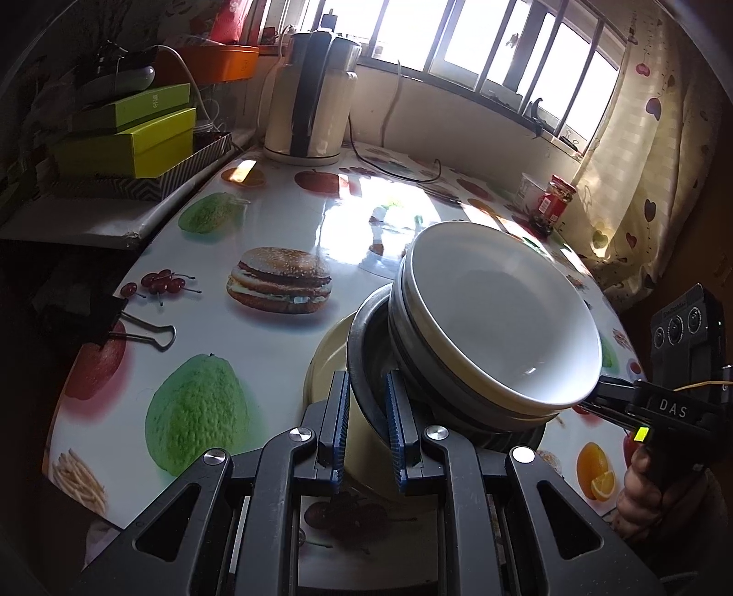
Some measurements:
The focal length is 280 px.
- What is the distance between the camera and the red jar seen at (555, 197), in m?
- 0.464 m.
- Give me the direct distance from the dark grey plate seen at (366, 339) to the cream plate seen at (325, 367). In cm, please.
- 5.3 cm.
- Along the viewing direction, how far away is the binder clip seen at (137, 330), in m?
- 0.172 m.
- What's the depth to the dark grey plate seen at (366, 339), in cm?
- 13.1 cm.
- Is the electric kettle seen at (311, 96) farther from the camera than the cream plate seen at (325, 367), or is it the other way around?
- The electric kettle.
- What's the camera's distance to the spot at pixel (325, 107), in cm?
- 36.0 cm.
